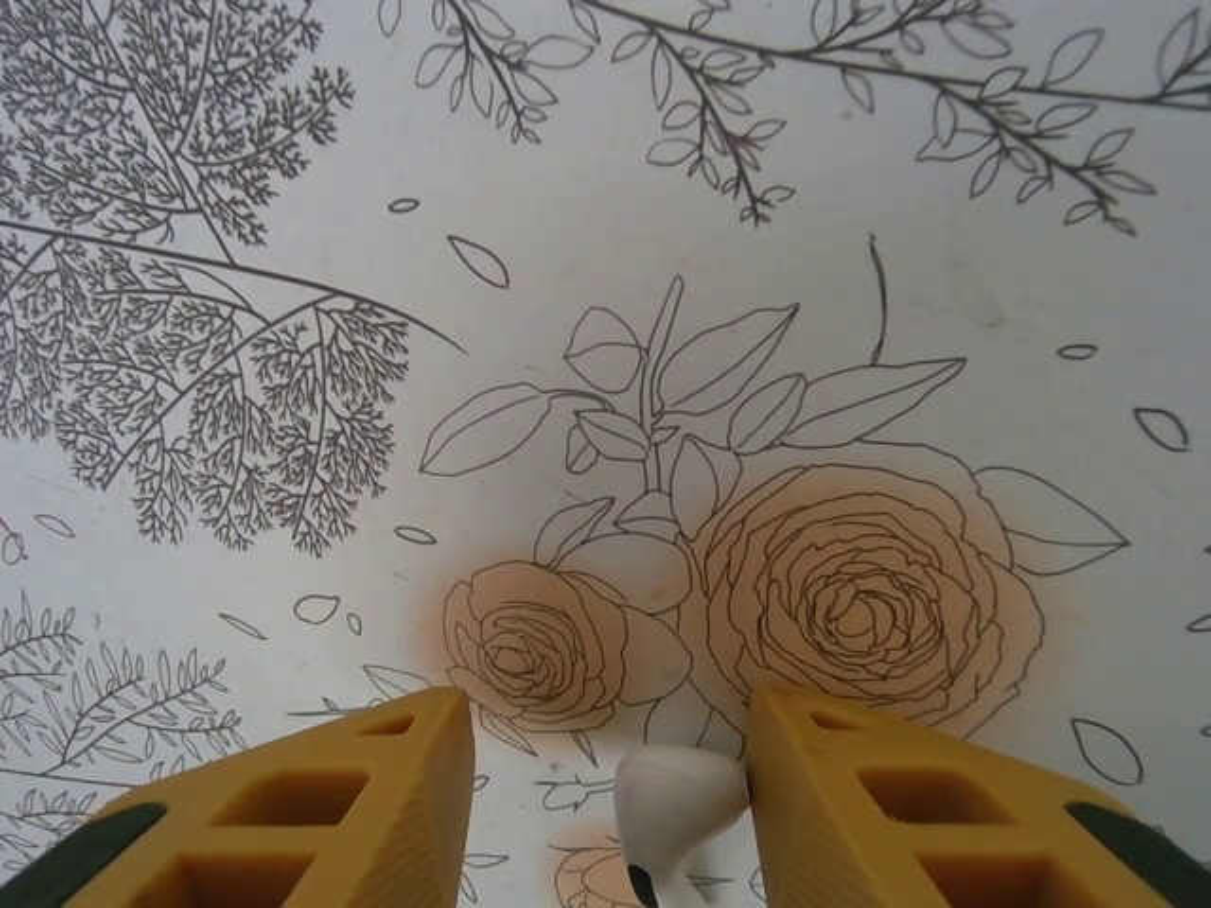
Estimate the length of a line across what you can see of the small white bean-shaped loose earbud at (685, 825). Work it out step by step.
Physical size ~ 1.5 cm
Edges: (615, 825), (731, 825)
Size in pixels = 731 - 615 = 116 px
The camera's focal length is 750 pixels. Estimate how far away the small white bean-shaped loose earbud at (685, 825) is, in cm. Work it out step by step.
Distance = focal length * physical size / size in pixels = 750 * 1.5 / 116 = 9.7 cm
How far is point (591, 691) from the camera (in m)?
0.099
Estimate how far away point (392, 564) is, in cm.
10.3
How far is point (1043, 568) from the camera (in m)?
0.078
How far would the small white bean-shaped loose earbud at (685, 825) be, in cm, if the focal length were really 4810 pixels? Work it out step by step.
Distance = focal length * physical size / size in pixels = 4810 * 1.5 / 116 = 62.2 cm
